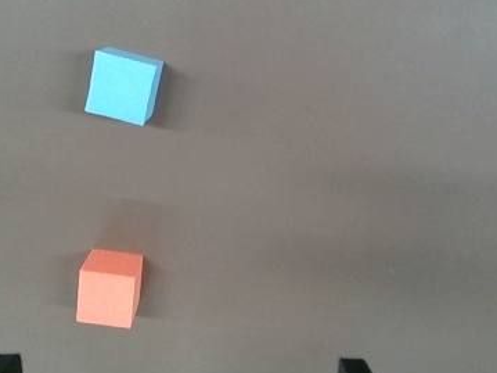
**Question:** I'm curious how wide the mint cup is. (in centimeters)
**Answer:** The camera can't see the mint cup from here.

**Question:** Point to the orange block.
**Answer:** (110, 286)

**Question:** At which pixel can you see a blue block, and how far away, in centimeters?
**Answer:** (122, 86), 51.2 cm

